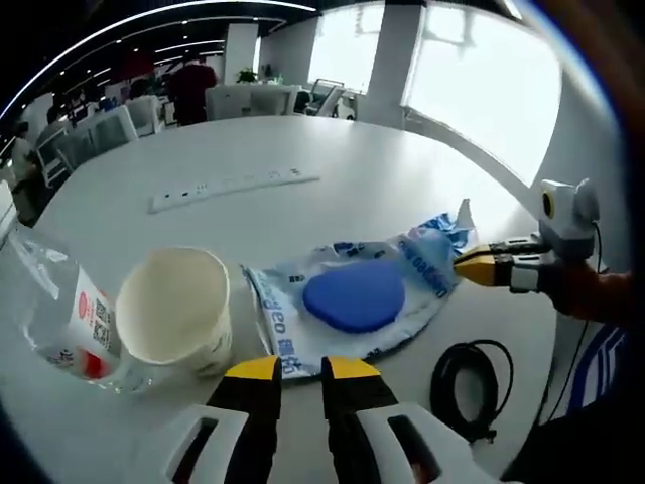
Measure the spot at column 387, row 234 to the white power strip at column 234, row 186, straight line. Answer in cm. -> approximately 25.5 cm
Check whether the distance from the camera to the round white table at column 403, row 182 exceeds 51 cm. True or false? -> false
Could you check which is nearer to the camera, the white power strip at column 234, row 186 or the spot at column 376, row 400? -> the spot at column 376, row 400
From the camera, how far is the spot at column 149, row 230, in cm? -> approximately 24.6 cm
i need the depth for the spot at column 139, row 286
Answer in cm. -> approximately 10.8 cm
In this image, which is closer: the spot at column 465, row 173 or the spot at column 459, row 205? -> the spot at column 459, row 205
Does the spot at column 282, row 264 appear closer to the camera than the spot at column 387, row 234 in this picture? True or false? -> true
